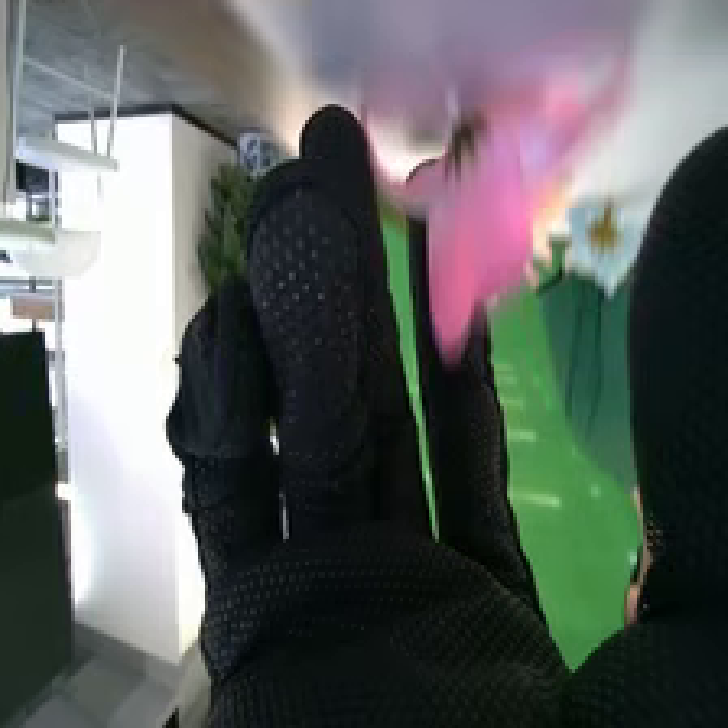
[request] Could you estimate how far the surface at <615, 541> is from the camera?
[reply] 93.0 cm.
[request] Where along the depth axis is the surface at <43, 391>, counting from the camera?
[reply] 60.3 cm.
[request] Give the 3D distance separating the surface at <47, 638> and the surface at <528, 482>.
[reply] 104.5 cm.
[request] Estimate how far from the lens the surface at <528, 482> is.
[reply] 98.5 cm.
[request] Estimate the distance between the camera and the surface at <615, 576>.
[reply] 93.4 cm.
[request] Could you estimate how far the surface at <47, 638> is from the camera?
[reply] 61.9 cm.
